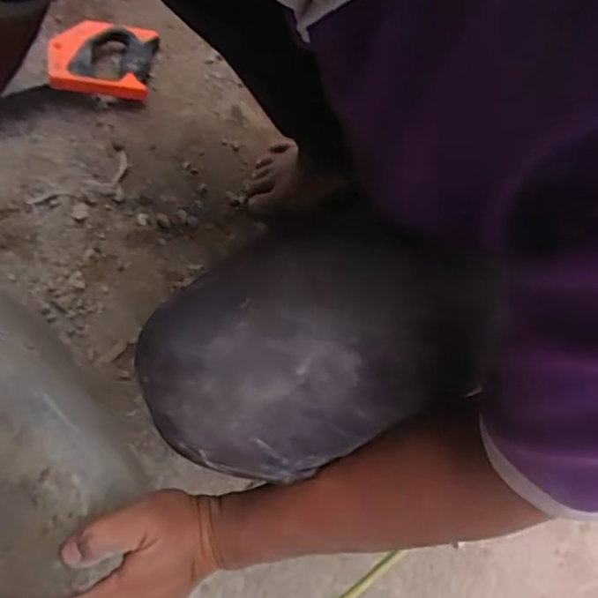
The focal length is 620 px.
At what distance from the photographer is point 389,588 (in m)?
0.690

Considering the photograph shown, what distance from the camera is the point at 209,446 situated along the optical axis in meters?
0.368

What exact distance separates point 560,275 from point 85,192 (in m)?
0.636

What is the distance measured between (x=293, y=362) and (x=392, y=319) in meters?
0.066

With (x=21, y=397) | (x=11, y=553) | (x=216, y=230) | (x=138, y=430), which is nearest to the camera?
(x=11, y=553)

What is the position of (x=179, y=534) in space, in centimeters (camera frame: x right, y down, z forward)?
(-7.9, 15.7, 41.0)

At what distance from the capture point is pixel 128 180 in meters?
0.760

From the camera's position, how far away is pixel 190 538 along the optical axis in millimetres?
417

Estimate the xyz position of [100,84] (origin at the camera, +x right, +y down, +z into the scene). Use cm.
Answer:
(-24.0, -26.0, 74.7)

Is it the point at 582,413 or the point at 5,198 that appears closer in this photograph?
the point at 582,413

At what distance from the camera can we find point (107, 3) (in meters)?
0.830

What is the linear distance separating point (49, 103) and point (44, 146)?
0.200ft

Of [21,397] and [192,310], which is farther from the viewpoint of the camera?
[21,397]

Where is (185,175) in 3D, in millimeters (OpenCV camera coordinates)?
(-144, -158, 785)

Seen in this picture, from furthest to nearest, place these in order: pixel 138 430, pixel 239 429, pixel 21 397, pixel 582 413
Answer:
pixel 138 430 > pixel 21 397 > pixel 239 429 > pixel 582 413

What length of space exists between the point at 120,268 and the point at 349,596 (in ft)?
1.473

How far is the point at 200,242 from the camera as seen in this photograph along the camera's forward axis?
0.765 metres

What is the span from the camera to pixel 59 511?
41.2 centimetres

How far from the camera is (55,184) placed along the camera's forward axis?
727mm

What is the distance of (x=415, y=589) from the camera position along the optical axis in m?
0.695

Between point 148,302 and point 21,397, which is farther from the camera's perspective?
point 148,302

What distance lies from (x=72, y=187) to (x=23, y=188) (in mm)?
54

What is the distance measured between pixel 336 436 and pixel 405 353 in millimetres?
68
